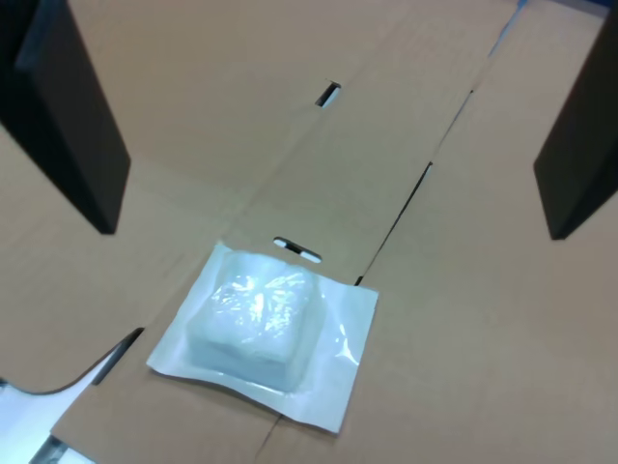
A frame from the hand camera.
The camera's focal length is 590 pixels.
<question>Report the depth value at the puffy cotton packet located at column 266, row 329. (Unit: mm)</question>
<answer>roughly 250mm</answer>
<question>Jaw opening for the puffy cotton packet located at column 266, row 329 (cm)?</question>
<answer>roughly 5.9cm</answer>
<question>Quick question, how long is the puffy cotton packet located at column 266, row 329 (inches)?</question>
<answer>roughly 3.4in</answer>
